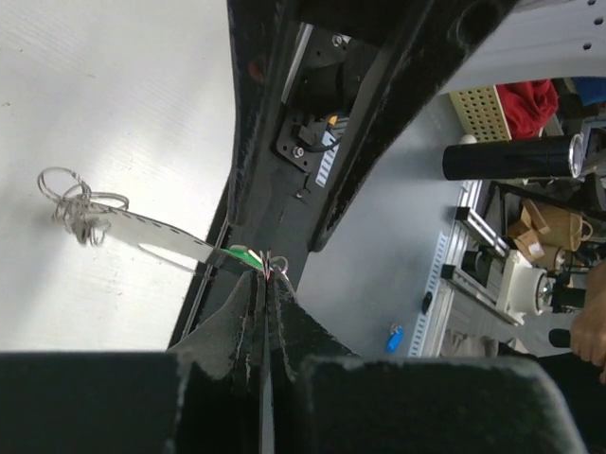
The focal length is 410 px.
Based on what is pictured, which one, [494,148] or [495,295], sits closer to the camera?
[494,148]

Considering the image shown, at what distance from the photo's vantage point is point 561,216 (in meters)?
3.588

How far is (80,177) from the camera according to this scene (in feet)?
1.139

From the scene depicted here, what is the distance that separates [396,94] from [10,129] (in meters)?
0.327

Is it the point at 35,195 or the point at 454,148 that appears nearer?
the point at 35,195

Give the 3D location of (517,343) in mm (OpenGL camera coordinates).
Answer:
(578, -317, -1150)

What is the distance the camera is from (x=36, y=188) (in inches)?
12.69

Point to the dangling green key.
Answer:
(247, 255)

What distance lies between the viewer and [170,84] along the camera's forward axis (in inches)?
15.82

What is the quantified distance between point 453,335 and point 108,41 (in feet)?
2.728

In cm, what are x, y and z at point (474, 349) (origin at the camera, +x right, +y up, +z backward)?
(40.0, -28.7, -98.9)

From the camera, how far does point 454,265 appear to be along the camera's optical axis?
0.842m

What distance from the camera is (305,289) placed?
0.560 m

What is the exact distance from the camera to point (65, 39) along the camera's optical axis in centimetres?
33.1

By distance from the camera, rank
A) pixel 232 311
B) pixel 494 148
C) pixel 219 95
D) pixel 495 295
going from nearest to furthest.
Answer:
1. pixel 232 311
2. pixel 219 95
3. pixel 494 148
4. pixel 495 295

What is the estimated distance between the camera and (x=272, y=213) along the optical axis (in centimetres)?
50.7

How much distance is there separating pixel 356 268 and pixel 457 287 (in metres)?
0.346

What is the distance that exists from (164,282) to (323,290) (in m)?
0.246
